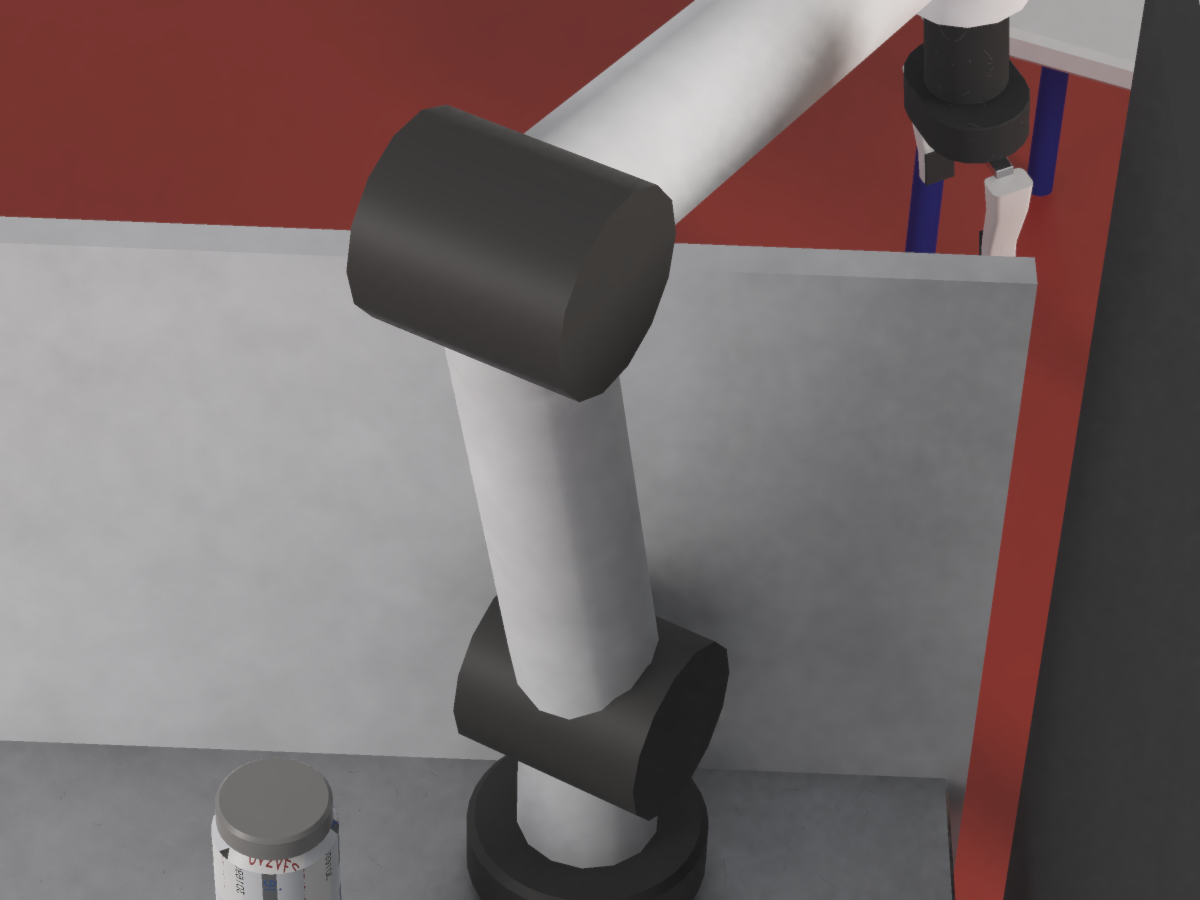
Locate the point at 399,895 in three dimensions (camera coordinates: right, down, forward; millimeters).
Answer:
(-103, 229, 1772)

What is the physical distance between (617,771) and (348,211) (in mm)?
1885

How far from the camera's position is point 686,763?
1.716 meters

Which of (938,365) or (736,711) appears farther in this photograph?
(736,711)

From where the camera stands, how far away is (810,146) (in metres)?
3.588

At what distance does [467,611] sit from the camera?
69.78 inches

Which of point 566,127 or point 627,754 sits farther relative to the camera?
point 627,754

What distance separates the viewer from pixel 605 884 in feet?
5.693

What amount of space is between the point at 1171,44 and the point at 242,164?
2.146 meters

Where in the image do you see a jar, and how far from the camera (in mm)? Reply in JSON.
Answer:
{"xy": [276, 834], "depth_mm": 1615}

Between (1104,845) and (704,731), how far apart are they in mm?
244

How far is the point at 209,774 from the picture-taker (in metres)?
1.832

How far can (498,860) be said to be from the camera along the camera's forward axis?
1.745 metres

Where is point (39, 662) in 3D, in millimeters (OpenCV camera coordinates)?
(-293, 111, 1806)

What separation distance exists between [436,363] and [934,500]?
25.8cm

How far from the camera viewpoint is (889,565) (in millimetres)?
1742

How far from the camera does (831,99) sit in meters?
3.652

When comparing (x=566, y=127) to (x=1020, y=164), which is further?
(x=1020, y=164)
